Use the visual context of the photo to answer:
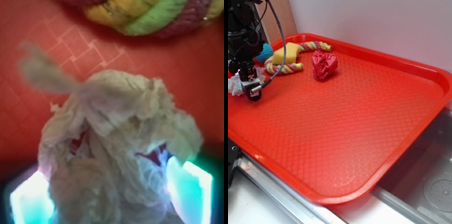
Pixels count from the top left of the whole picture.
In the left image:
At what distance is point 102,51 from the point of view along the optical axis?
73 mm

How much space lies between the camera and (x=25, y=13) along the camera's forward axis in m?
0.067

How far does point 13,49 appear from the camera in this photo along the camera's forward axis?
0.224 ft

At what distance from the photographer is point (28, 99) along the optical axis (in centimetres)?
7.2

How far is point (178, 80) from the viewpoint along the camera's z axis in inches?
3.04

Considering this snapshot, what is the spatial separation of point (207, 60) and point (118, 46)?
4.7 centimetres

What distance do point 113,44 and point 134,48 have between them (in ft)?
0.034

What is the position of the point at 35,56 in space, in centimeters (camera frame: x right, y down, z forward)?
(-3.5, -2.6, 7.0)

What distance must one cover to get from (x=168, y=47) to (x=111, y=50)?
1.11 inches

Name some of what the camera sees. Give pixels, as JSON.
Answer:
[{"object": "paper", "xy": [119, 154]}, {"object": "rope", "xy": [152, 16]}]

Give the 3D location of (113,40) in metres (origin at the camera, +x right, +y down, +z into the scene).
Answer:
(0.001, -0.034, 0.073)

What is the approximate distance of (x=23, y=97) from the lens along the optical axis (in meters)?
0.072

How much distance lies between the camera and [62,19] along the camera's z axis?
69 mm

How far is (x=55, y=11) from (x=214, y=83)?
0.087 metres

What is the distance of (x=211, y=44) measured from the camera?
76 millimetres
